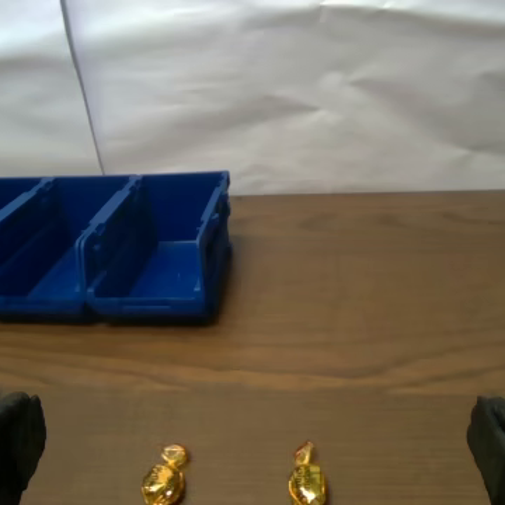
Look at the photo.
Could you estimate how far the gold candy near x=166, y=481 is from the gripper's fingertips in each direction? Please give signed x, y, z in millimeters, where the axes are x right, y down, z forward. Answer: (-53, 95, 155)
